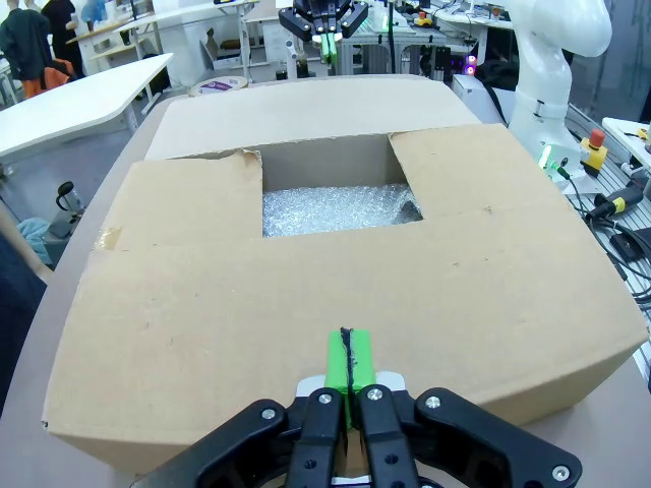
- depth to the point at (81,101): 89.0 centimeters
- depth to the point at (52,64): 243.8 centimeters
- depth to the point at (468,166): 27.7 centimeters
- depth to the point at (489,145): 29.8 centimeters
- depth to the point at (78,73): 299.1 centimeters
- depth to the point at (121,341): 17.4 centimeters
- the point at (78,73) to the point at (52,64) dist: 57.9 centimeters
